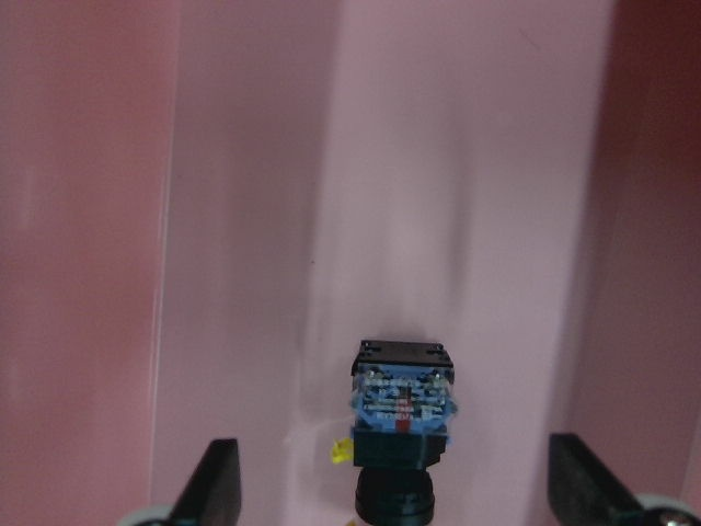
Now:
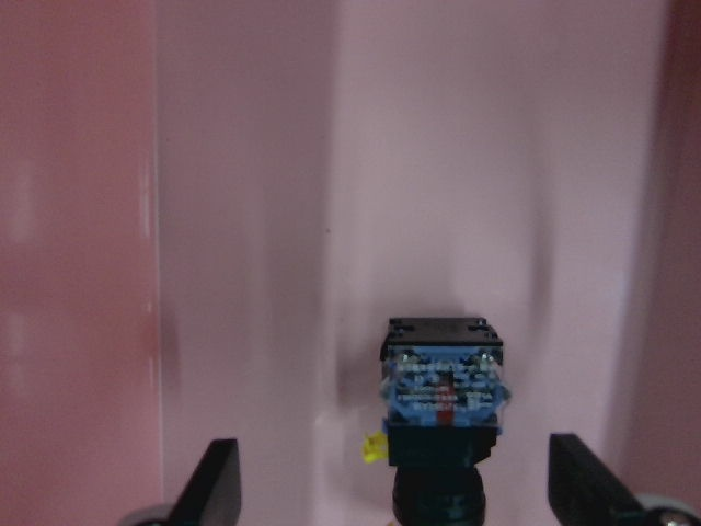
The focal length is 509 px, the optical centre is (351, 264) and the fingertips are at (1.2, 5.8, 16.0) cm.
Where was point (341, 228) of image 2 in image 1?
[323, 260]
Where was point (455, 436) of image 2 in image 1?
[410, 442]
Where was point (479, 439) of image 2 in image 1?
[430, 446]
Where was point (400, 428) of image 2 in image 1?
[365, 433]
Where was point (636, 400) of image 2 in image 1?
[566, 419]
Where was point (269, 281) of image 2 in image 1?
[260, 303]
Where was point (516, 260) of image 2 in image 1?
[469, 296]
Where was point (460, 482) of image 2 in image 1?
[413, 483]
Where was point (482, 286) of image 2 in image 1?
[440, 317]
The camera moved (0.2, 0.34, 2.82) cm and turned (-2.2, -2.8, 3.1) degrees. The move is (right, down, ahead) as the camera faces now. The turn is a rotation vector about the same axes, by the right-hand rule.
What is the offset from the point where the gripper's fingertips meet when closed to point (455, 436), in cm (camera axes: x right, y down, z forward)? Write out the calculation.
Match in image 1: (410, 442)
Lens distortion: small
With the camera's turn undone = (410, 442) rotated by (2.2, 2.8, -3.1) degrees = (443, 417)
Shift in y = 417 − 436 = -19 px
Pixels from centre = 417 − 264 = 153 px
Depth = (focal length × move down − pixels from centre × move ahead) ÷ shift = (509 × 0.34 − 153 × 2.82) ÷ (-19) = (173.06 − 431.46) ÷ (-19) = -258.4 ÷ (-19) = 13.6 cm
Right of the camera = (x − centre x) × depth ÷ focal length = (455 − 351) × 13.6 ÷ 509 = 2.8 cm
Down from the camera = (y − centre y) × depth ÷ focal length = (436 − 264) × 13.6 ÷ 509 = 4.6 cm
Offset = (right, down, depth) − fingertips = (2.8, 4.6, 13.6) − (1.2, 5.8, 16.0) = (1.6, -1.2, -2.4) cm
If I closed now, would that point be between the fingertips? maybe
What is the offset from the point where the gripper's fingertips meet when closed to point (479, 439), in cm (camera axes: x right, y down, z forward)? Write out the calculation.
Match in image 1: (430, 446)
Lens distortion: small
With the camera's turn undone = (430, 446) rotated by (2.2, 2.8, -3.1) degrees = (464, 421)
Shift in y = 421 − 439 = -18 px
Pixels from centre = 421 − 264 = 157 px
Depth = (focal length × move down − pixels from centre × move ahead) ÷ shift = (509 × 0.34 − 157 × 2.82) ÷ (-18) = (173.06 − 442.74) ÷ (-18) = -269.68 ÷ (-18) = 15.0 cm
Right of the camera = (x − centre x) × depth ÷ focal length = (479 − 351) × 15.0 ÷ 509 = 3.8 cm
Down from the camera = (y − centre y) × depth ÷ focal length = (439 − 264) × 15.0 ÷ 509 = 5.2 cm
Offset = (right, down, depth) − fingertips = (3.8, 5.2, 15.0) − (1.2, 5.8, 16.0) = (2.6, -0.6, -1.0) cm
If I closed now, would that point be between the fingertips? maybe
